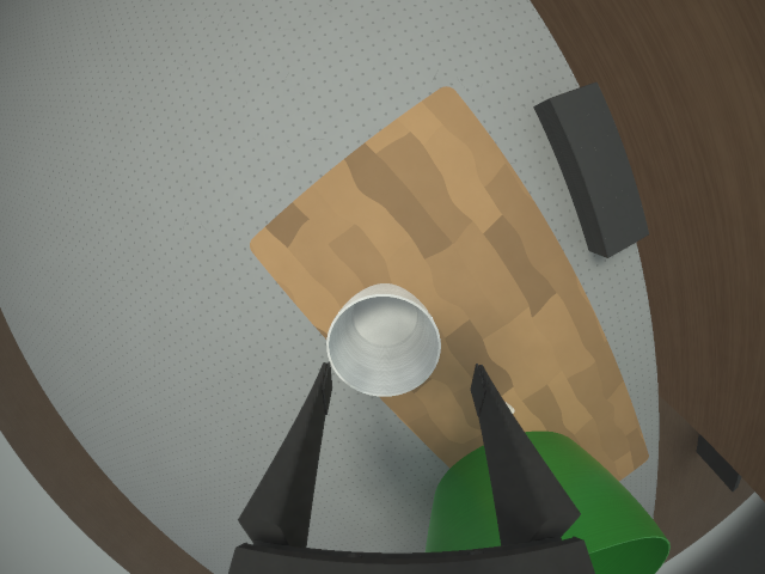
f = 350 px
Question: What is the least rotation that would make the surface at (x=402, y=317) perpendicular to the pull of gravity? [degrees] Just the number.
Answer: 0

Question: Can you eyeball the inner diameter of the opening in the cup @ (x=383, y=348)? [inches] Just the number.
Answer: 2.9

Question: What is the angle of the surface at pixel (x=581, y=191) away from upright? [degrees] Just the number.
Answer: 1

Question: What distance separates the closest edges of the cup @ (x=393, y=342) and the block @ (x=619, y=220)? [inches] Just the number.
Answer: 6.1

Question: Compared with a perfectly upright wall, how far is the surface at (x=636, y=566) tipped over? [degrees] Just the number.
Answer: 4

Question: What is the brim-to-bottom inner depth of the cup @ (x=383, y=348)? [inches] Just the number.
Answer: 2.4

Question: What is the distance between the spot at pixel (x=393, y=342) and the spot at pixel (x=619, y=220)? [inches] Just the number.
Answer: 8.6

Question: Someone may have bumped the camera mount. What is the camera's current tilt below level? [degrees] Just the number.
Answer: 74

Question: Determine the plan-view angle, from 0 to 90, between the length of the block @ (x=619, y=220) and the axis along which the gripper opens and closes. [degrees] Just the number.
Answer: 62

